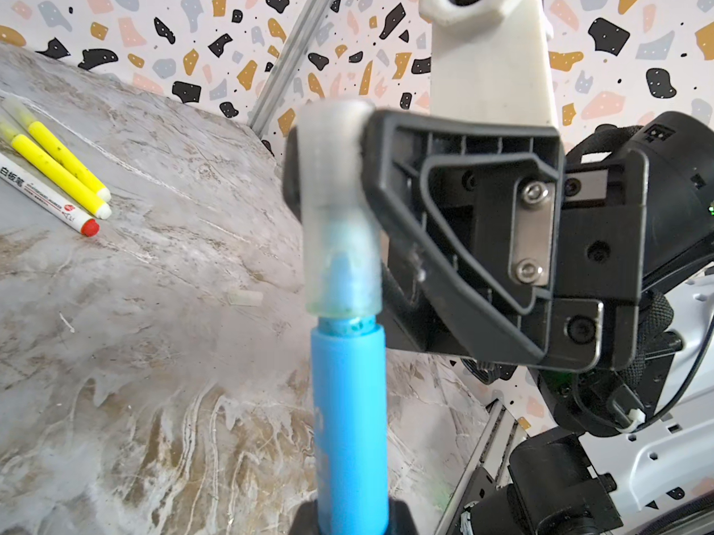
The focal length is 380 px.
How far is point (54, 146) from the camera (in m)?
0.373
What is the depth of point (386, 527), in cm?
7.4
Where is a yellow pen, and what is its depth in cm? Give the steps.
Pixel: (11, 104)
Opposite edges: (5, 98), (108, 200)
Apparent size = √((108 − 5)² + (200 − 98)²) = 145 px
Physical size ≈ 14.2 cm
Depth = focal length × physical size / apparent size = 380 × 14.2 / 145 = 37.2 cm
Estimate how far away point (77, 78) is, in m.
0.503
